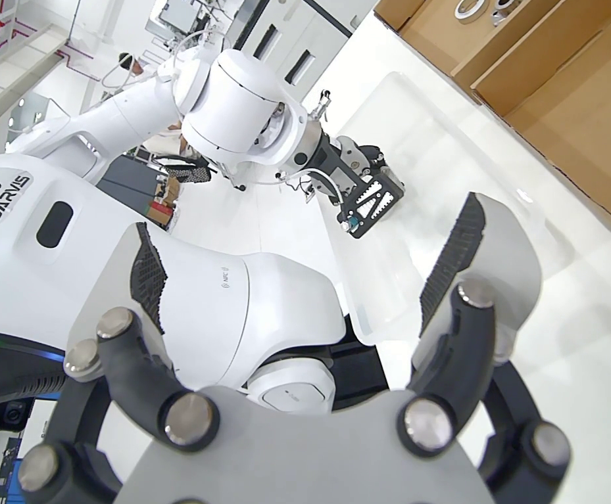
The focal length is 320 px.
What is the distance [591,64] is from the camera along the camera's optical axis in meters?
0.275

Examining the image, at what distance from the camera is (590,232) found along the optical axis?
0.260 m

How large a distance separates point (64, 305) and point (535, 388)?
1.521 feet

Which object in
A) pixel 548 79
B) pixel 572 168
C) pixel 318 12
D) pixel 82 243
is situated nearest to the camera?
pixel 572 168

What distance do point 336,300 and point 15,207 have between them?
482 millimetres

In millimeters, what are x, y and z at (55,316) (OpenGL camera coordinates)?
(-260, -67, -333)

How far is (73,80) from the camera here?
5.730 m

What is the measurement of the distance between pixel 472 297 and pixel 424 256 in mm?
338

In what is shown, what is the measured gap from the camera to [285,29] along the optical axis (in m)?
0.845

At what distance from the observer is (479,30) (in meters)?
0.401

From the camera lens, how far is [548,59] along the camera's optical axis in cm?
29.2

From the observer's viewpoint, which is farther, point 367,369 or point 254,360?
point 367,369

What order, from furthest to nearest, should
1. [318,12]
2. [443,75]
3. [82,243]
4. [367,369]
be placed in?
[318,12] → [367,369] → [443,75] → [82,243]

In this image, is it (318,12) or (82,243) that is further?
(318,12)

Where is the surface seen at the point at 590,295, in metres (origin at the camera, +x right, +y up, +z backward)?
(0.239, -0.039, -0.254)

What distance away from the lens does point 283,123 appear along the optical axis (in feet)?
1.087

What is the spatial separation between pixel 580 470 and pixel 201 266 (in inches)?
18.45

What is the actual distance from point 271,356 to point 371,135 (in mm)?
377

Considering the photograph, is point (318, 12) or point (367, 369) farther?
point (318, 12)

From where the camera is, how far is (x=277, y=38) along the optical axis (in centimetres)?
85.8

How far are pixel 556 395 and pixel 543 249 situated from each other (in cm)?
12.6

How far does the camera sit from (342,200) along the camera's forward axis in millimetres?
335

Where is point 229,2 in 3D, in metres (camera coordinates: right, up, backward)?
(-0.496, 1.542, -1.740)
